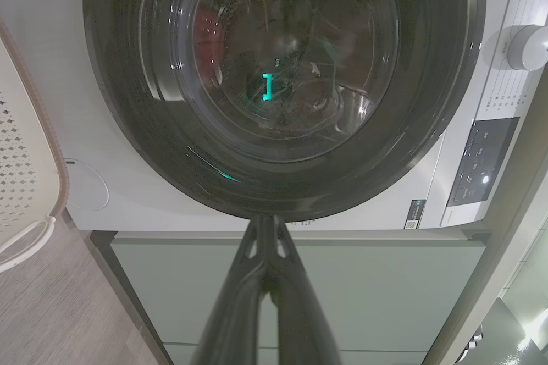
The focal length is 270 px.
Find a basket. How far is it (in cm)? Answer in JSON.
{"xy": [5, 197], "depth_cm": 38.4}
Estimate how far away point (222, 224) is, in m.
0.510
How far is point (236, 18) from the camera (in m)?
0.365
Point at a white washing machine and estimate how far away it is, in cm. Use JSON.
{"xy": [125, 199], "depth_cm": 50.4}
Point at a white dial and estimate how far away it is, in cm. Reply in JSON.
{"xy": [532, 44], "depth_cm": 32.0}
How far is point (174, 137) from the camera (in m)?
0.395
